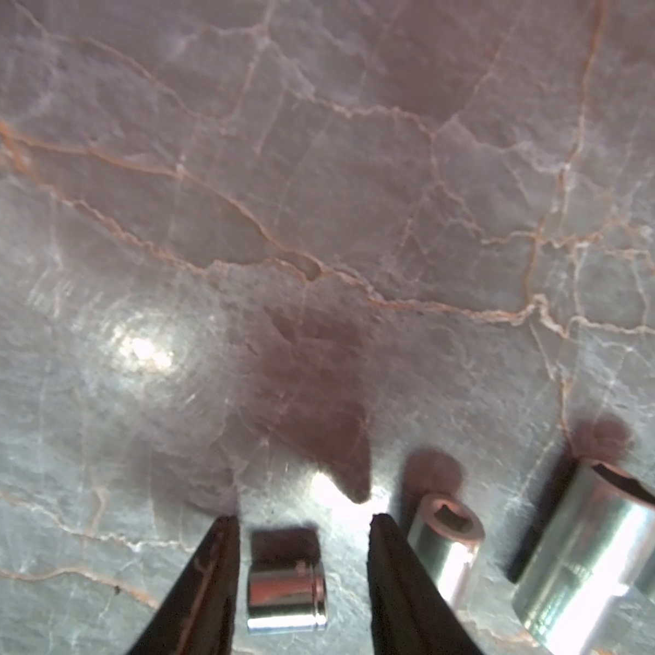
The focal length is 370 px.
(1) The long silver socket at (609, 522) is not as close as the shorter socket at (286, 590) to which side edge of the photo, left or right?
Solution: left
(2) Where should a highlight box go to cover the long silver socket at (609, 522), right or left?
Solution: right
